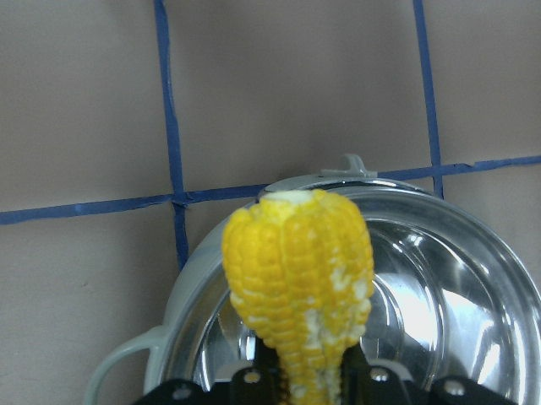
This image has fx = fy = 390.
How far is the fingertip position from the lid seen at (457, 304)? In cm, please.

15.7 centimeters.

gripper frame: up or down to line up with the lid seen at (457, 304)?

Down.

